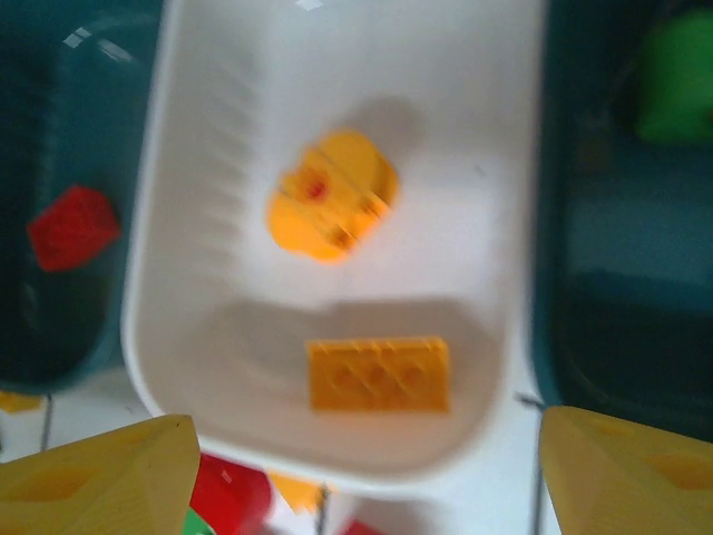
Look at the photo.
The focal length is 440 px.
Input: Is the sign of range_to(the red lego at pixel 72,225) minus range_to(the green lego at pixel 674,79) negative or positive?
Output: positive
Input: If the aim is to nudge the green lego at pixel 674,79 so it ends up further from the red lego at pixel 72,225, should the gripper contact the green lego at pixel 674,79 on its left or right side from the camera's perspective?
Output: left
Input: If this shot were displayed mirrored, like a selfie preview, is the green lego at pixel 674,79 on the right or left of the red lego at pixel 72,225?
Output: left
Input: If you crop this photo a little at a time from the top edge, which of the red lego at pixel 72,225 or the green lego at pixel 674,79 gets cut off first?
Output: the green lego
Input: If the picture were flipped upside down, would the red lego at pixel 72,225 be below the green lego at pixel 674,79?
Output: no
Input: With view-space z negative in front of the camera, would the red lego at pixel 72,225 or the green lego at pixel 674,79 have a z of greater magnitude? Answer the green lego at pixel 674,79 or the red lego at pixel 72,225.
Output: the red lego
